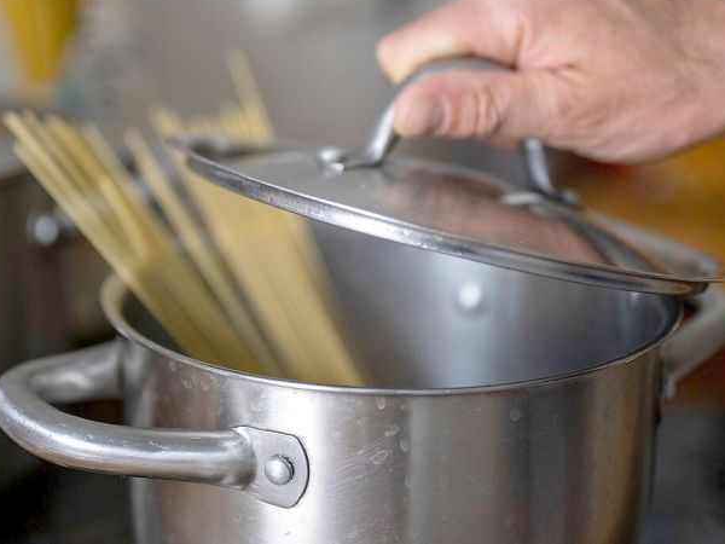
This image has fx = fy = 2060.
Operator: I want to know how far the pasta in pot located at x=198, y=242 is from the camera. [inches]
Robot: ~32.0 in
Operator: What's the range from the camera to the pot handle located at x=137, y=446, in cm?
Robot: ~64.2 cm
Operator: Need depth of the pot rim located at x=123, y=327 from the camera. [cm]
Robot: ~69.5 cm
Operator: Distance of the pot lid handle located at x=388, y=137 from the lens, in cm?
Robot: ~72.1 cm
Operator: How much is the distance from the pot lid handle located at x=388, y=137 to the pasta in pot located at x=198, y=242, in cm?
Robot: ~12.0 cm
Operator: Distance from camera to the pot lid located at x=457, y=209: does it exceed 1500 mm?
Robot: no
